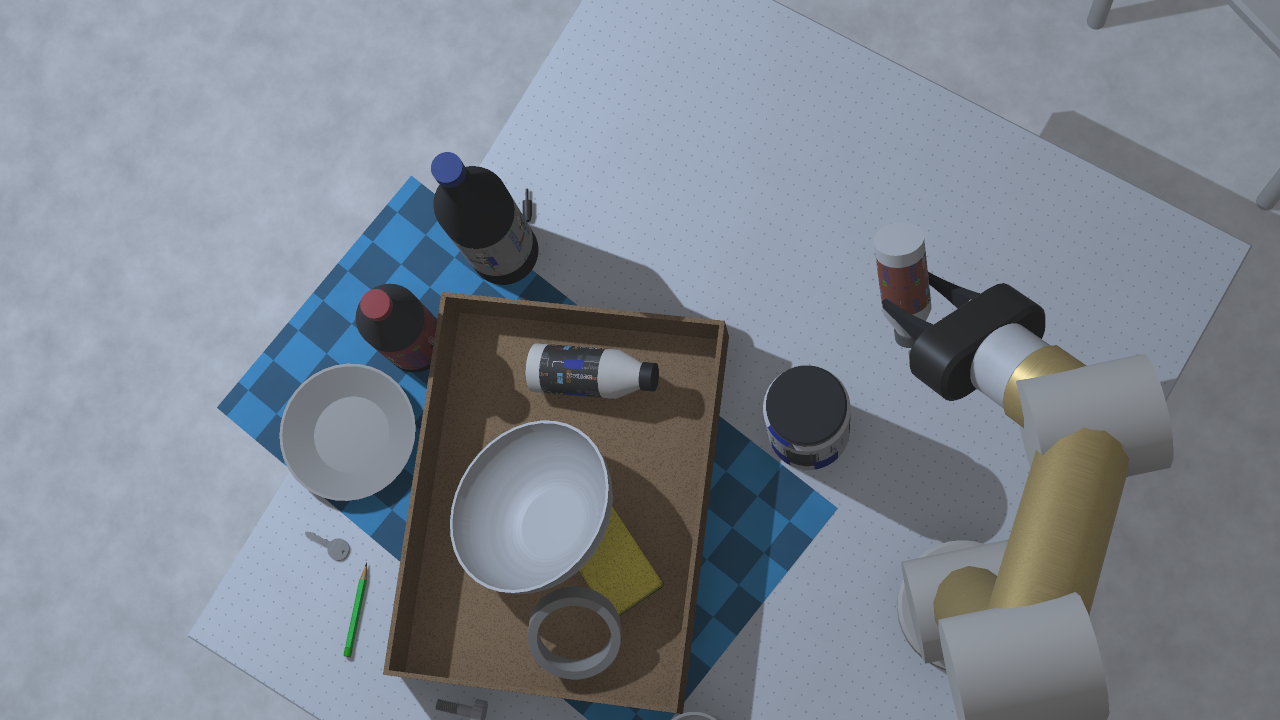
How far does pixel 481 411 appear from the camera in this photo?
195.4 cm

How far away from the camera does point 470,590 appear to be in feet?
6.29

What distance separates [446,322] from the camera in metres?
1.93

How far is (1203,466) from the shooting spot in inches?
104.88

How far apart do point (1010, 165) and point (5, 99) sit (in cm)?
179.1

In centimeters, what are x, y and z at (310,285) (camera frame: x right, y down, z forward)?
(-52.0, -11.8, 286.8)

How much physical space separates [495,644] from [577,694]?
0.10 meters

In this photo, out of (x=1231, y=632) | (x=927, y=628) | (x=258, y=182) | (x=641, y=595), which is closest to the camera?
(x=927, y=628)

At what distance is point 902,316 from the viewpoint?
1687mm

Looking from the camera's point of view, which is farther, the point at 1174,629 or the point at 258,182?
the point at 258,182

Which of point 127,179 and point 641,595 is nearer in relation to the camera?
point 641,595

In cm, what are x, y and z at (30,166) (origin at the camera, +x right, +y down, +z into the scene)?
(-99.3, -31.5, 296.2)

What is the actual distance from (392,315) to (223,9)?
1.34m

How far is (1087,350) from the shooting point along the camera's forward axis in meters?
1.90

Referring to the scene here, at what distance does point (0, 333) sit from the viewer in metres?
2.91

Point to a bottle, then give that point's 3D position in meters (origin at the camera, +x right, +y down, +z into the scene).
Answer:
(903,273), at (0.243, -0.080, 1.679)

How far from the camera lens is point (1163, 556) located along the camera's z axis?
2.64 metres

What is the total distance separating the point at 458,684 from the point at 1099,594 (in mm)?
1180
